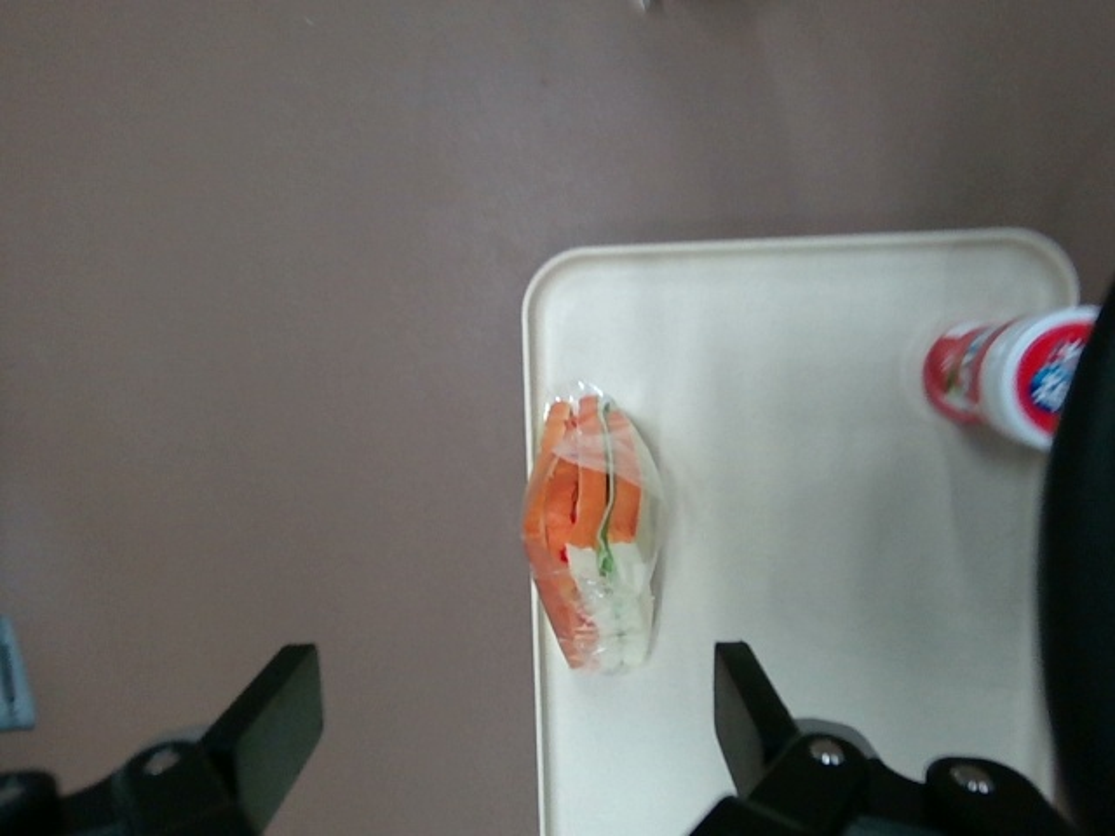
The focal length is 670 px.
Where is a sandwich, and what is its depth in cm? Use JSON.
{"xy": [596, 542], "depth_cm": 28.4}
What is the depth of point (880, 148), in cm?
32.8
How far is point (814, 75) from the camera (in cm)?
32.8
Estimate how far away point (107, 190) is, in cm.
38.0
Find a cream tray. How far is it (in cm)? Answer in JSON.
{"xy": [821, 453], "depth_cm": 34.5}
